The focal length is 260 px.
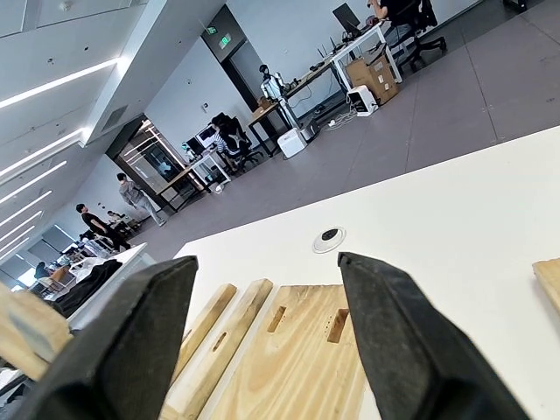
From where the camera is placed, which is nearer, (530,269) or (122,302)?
(122,302)

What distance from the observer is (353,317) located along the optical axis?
0.091 meters

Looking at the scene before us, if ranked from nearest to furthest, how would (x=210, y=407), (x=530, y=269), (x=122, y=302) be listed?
(x=122, y=302), (x=530, y=269), (x=210, y=407)

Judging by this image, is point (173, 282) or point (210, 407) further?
point (210, 407)

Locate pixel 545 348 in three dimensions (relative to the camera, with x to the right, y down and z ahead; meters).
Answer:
(0.182, 0.077, 0.174)

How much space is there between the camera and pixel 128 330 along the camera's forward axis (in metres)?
0.061

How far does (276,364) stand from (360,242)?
202mm

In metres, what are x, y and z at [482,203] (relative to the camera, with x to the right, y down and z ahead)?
(0.230, -0.034, 0.294)

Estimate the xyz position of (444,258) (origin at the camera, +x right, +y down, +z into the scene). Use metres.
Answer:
(0.175, 0.026, 0.274)

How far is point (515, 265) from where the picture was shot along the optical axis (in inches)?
8.93

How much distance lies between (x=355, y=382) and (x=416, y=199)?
0.268m

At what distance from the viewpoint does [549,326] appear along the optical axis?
182 millimetres

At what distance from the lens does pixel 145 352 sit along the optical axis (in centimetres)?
6.5

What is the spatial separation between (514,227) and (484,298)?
85 mm

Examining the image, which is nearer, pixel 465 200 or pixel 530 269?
pixel 530 269

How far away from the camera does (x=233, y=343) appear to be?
1.119 feet

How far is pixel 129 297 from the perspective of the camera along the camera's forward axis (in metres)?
0.067

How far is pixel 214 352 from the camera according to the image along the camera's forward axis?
0.338 meters

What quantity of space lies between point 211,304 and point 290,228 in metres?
0.215

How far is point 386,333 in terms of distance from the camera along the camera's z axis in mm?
68

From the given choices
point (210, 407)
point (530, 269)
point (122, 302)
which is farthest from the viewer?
point (210, 407)

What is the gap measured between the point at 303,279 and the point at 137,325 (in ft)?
1.117

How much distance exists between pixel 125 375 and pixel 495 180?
393 mm
